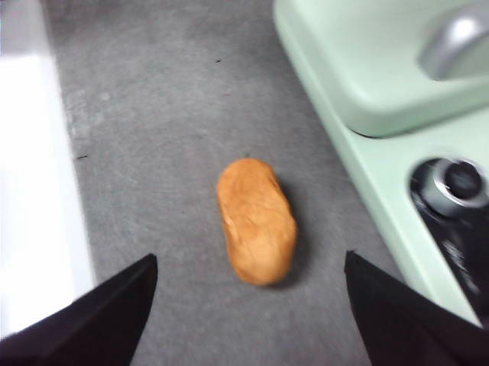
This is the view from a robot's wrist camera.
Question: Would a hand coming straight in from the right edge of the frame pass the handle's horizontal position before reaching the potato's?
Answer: yes

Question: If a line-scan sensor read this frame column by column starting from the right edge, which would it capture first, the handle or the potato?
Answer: the handle

